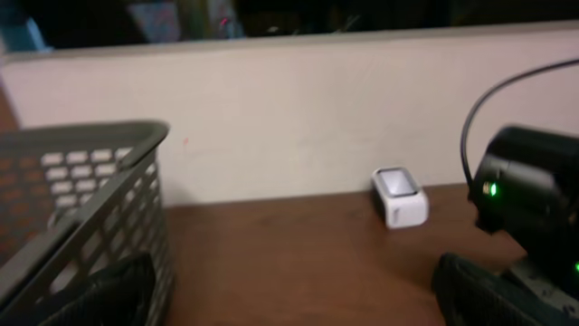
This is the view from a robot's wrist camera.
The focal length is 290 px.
<question>Next, the distance between the surface at [225, 130] and the surface at [182, 293]. I need it in millimetres. Tell me briefly.</question>
<answer>About 346 mm apart.</answer>
<question>Depth of the surface at [40, 284] from the viewer? I need it in millimetres. Tell me briefly.</question>
<answer>168 mm.</answer>
<question>What depth would a depth sensor at the camera report for the surface at [289, 254]? I need it in millimetres. Tell me briefly.</question>
<answer>Maybe 557 mm.</answer>
<question>Who's farther from the camera here, the surface at [93, 240] or the surface at [182, 293]? Tell me briefly.</question>
<answer>It's the surface at [182, 293].</answer>
<question>The surface at [36, 34] and the surface at [289, 254]: distance? I need it in millimetres. Tell me briefly.</question>
<answer>It comes to 686 mm.</answer>
<question>Tell me the distance between the surface at [40, 284] and the surface at [93, 240]. I need it in millimetres. Tell me briefly.</question>
<answer>About 76 mm apart.</answer>
<question>Which is the more faraway one, the surface at [36, 34] or the surface at [454, 269]? Tell me briefly.</question>
<answer>Looks like the surface at [36, 34].</answer>
